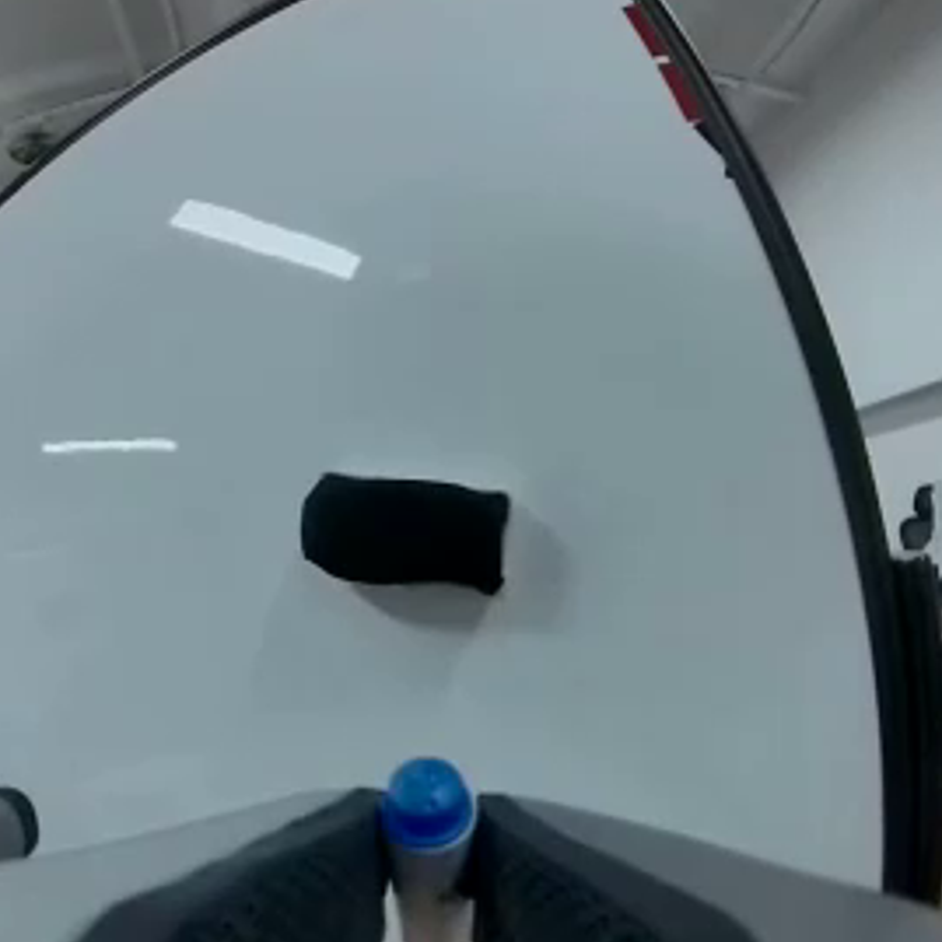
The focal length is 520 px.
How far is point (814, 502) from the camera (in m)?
0.258
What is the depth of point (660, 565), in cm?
28.2
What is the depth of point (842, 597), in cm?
25.3
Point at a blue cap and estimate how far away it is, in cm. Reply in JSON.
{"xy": [425, 807], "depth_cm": 9.6}
